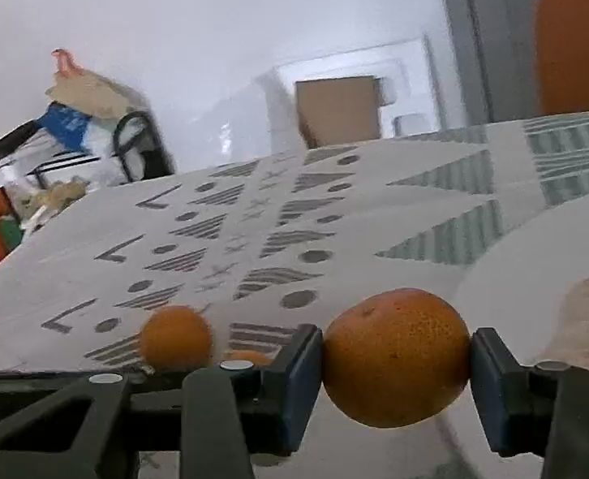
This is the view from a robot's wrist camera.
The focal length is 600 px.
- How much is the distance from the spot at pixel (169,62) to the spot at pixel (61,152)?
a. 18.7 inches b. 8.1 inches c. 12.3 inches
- a
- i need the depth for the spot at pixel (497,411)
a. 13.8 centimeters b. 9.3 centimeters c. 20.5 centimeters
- b
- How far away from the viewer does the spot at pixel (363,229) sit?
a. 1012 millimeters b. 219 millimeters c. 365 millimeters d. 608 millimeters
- c
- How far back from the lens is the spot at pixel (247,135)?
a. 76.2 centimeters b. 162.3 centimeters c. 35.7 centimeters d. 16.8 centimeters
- b
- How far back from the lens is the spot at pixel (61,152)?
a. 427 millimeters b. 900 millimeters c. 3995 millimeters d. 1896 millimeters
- d
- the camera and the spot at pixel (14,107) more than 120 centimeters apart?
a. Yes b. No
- a
